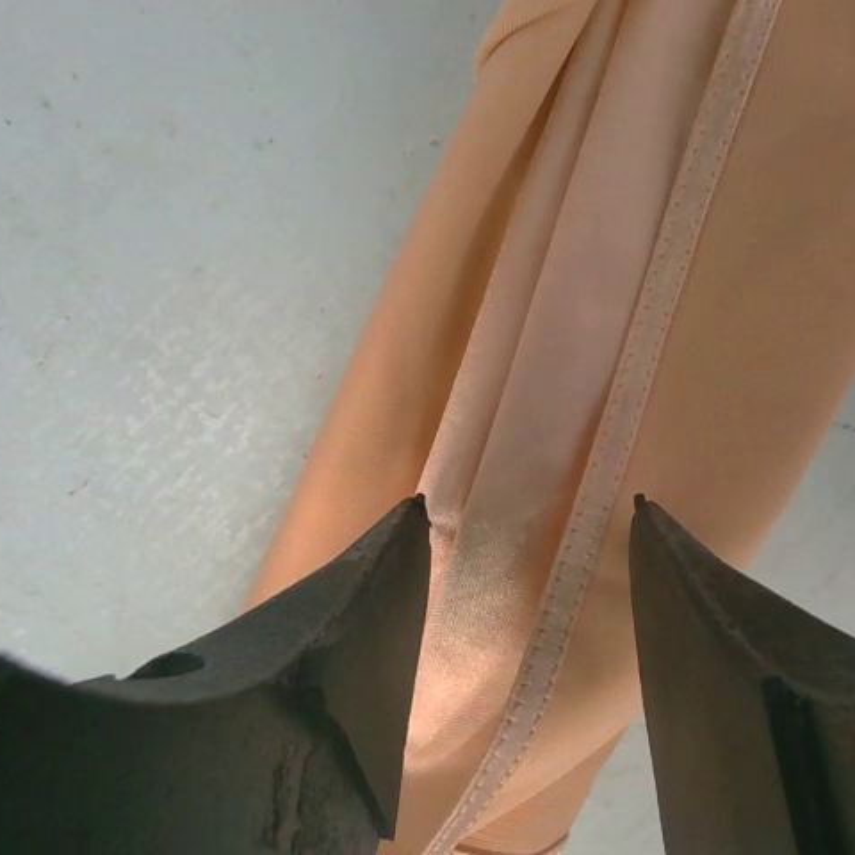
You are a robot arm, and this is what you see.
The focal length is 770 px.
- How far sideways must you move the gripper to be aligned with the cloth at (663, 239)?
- right 0.026 metres
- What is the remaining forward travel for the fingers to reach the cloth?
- 0.039 metres
